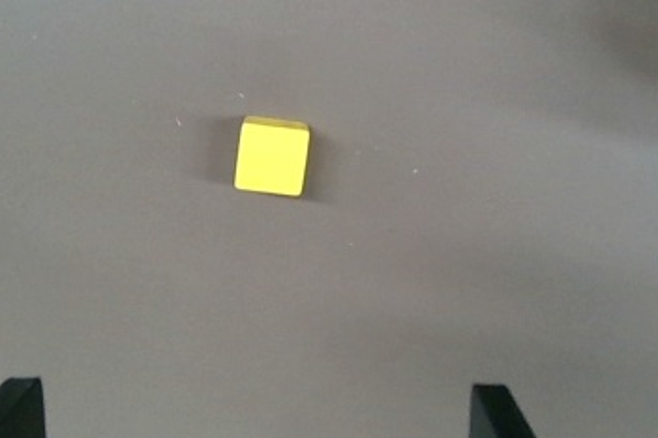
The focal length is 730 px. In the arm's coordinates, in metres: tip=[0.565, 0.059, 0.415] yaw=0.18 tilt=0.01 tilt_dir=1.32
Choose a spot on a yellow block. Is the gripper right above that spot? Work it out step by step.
Yellow block: at (272, 152)
Spot straight below the gripper: (291, 163)
Gap right in the picture ≈ -0.014 m
Gap up in the picture ≈ 0.009 m
Picture right, in the arm's axes = (cos(yaw), sin(yaw)) = (cos(0.18), sin(0.18)) = (0.984, 0.179)
Picture up, in the arm's axes = (-sin(yaw), cos(yaw)) = (-0.179, 0.984)
Move = gap right * picture right + gap up * picture up = -0.014 * (0.984, 0.179) + 0.009 * (-0.179, 0.984) = (-0.015, 0.006) m
Target = tip + move = (0.565, 0.059) + (-0.015, 0.006) = (0.550, 0.065) m
Distance to move = sqrt((-0.015)^2 + 0.006^2) = 0.016 m
Lined up (within 0.02 m)? 0.016 < 0.02, so yes
